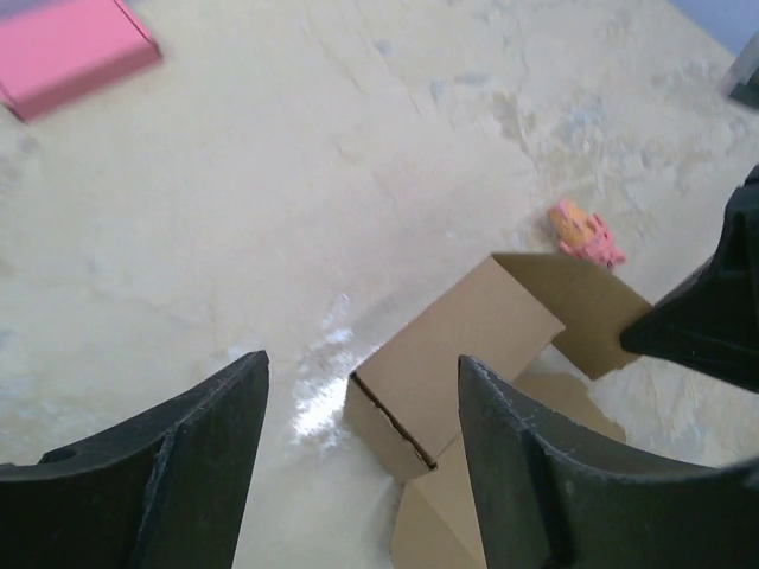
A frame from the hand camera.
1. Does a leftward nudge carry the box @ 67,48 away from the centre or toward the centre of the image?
Away from the centre
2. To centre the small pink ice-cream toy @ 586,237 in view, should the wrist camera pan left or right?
Right
